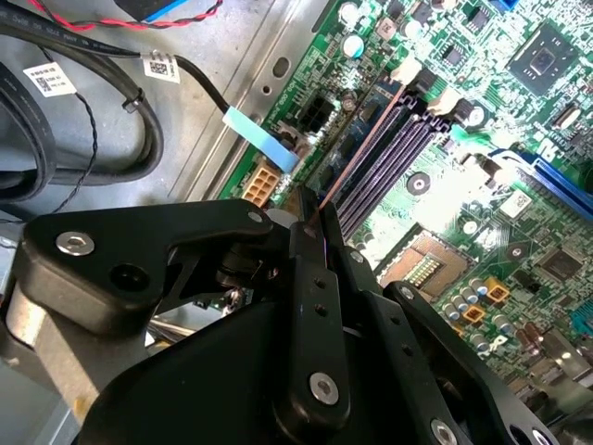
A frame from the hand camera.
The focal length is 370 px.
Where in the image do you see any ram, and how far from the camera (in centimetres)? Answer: (359, 153), 16.5 centimetres
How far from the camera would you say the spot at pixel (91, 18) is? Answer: 15.1 centimetres.
